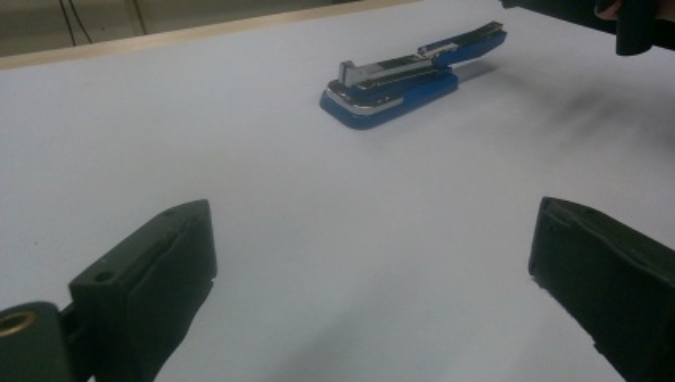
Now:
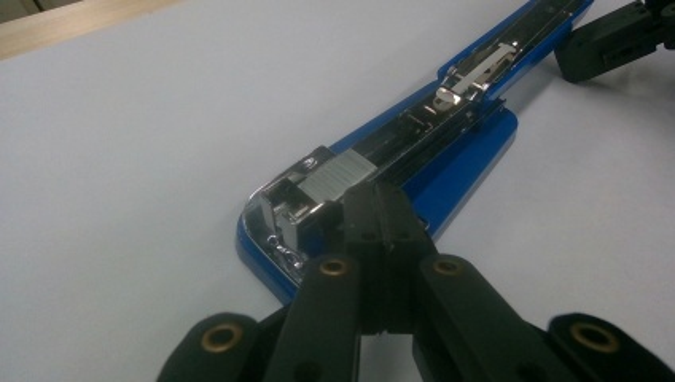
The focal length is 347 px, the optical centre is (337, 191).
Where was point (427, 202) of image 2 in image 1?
[405, 96]
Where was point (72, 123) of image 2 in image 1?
[242, 63]
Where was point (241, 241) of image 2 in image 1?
[323, 98]
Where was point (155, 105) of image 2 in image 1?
[280, 61]
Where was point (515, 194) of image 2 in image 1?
[450, 105]
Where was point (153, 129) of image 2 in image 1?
[280, 68]
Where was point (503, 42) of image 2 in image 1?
[453, 42]
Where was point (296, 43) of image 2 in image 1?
[351, 45]
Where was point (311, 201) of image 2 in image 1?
[357, 72]
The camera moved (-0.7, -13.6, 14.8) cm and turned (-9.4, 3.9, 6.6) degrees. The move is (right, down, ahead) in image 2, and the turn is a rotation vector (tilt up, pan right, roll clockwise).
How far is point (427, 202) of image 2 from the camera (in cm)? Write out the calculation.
Match in image 1: (405, 96)
Lens distortion: small
Without the rotation = (405, 96) rotated by (9.4, -3.9, -6.6) degrees = (369, 26)
Parallax in y = 26 − 202 = -176 px
Pixels from centre = 26 − 191 = -165 px
Depth = (focal length × move down − pixels from centre × move ahead) ÷ parallax = (347 × (-13.6) − (-165) × 14.8) ÷ (-176) = (-4719.2 − (-2442)) ÷ (-176) = -2277.2 ÷ (-176) = 12.9 cm
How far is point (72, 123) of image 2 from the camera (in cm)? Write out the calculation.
Match in image 1: (242, 63)
Lens distortion: small
Without the rotation = (242, 63) rotated by (9.4, -3.9, -6.6) degrees = (188, 4)
Parallax in y = 4 − 123 = -119 px
Pixels from centre = 4 − 191 = -187 px
Depth = (focal length × move down − pixels from centre × move ahead) ÷ parallax = (347 × (-13.6) − (-187) × 14.8) ÷ (-119) = (-4719.2 − (-2767.6)) ÷ (-119) = -1951.6 ÷ (-119) = 16.4 cm
